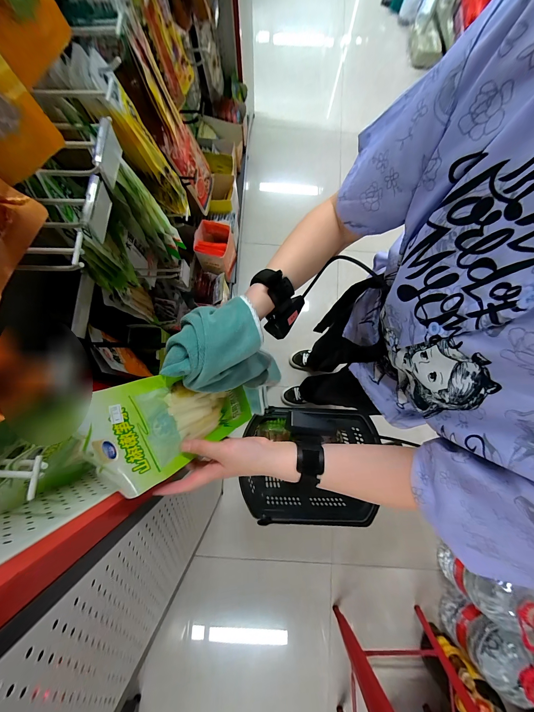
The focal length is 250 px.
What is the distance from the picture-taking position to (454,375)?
229 mm

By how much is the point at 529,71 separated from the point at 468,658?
1664mm

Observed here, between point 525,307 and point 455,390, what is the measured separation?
0.094 meters

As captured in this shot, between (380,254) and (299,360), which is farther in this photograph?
(299,360)

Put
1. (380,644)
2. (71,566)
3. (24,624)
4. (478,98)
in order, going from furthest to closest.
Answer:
(380,644), (71,566), (24,624), (478,98)

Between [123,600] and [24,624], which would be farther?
[123,600]

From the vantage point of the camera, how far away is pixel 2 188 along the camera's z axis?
0.252 metres

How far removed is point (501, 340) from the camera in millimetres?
178

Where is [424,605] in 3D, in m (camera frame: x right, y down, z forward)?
(0.707, 1.117, 1.139)

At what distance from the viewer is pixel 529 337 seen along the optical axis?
0.530 ft

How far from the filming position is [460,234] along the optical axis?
0.203 meters

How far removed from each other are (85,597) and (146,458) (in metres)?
0.136

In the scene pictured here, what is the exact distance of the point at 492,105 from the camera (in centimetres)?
16.7

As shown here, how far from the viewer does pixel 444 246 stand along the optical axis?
0.215 metres

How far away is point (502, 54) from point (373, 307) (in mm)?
319

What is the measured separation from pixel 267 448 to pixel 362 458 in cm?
12.9

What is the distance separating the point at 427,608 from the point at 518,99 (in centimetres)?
171.4

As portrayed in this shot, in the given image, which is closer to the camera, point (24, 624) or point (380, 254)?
point (24, 624)

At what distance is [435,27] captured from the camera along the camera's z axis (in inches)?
55.59

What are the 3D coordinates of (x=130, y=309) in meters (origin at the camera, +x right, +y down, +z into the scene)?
(-0.373, -0.128, 0.693)

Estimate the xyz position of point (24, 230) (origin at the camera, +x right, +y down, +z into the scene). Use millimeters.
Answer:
(-260, -134, 272)

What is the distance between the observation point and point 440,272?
224mm

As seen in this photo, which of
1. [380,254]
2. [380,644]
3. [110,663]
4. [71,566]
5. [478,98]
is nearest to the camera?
[478,98]
